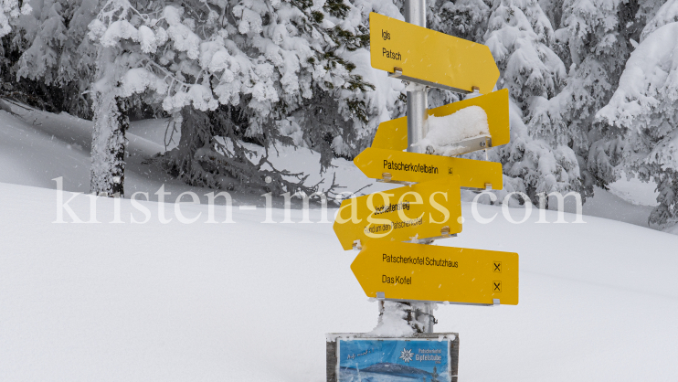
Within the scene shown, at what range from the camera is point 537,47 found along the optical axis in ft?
50.7

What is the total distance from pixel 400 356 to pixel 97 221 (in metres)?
2.90

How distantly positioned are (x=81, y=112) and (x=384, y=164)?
47.2 ft

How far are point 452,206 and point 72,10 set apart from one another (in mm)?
8902

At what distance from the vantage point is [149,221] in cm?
567

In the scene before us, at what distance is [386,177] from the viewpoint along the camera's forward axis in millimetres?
3500

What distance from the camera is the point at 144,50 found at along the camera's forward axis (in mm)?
8042

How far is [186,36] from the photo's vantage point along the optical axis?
850 centimetres

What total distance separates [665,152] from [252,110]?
670 cm

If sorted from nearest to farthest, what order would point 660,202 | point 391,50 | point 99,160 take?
point 391,50
point 99,160
point 660,202

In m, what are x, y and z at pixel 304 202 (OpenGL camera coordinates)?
(-0.55, -0.19, -11.10)

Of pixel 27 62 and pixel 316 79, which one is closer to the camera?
pixel 316 79

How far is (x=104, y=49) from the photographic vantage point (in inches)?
346

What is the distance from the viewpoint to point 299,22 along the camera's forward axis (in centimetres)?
917

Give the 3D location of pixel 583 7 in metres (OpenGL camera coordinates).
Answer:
(5.11, 3.83, -14.68)

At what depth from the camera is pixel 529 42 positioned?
49.9ft

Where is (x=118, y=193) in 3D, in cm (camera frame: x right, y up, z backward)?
(-293, -3, -907)

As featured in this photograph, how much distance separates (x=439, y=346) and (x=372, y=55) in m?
1.52

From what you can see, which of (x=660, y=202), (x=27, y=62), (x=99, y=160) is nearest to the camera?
(x=99, y=160)

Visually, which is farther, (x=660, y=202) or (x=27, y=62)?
(x=660, y=202)

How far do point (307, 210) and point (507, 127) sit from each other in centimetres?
590

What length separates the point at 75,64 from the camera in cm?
1107
